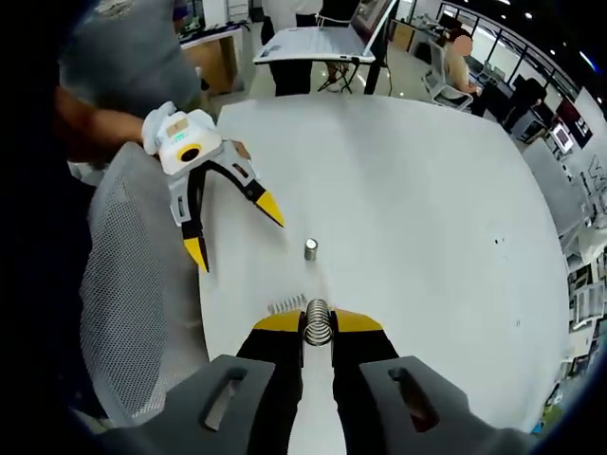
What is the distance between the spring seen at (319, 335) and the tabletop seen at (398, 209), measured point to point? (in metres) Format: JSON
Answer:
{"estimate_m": 0.280}
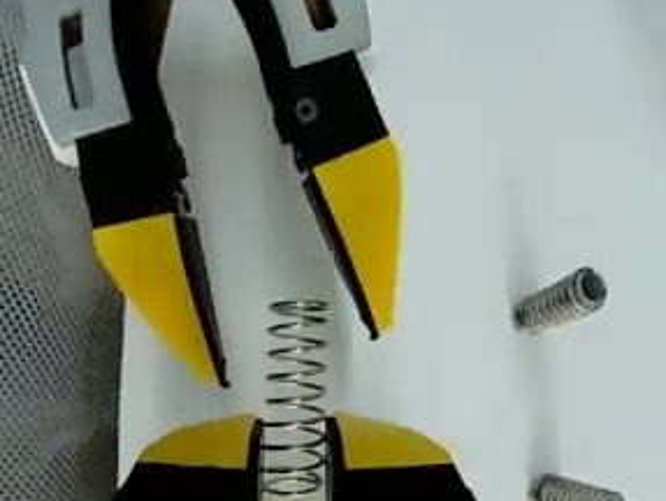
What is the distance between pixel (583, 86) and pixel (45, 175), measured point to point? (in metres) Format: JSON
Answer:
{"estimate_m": 0.279}
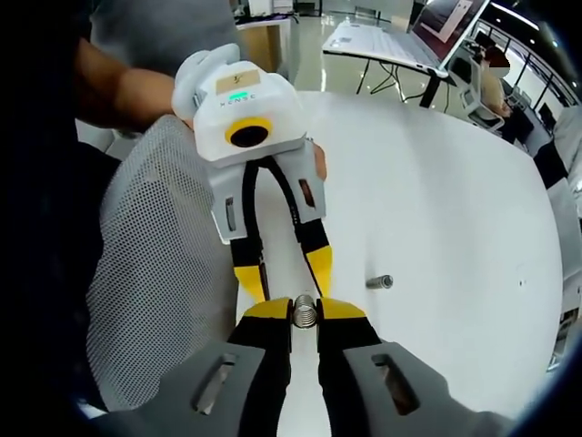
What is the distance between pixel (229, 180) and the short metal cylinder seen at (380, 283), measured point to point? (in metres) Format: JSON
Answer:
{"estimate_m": 0.177}
